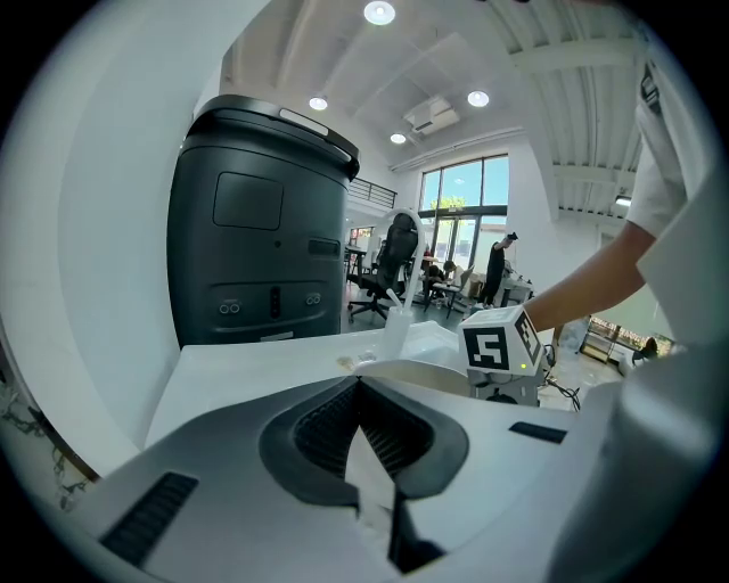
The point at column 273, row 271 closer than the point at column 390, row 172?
Yes.
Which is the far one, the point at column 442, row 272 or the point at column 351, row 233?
The point at column 351, row 233.
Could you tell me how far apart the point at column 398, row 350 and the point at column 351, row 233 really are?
Roughly 20.1 feet.
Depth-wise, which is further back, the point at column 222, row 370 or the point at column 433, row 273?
The point at column 433, row 273.
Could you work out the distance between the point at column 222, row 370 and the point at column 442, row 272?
Roughly 11.7 feet.
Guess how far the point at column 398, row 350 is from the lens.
Roughly 1.2 feet.
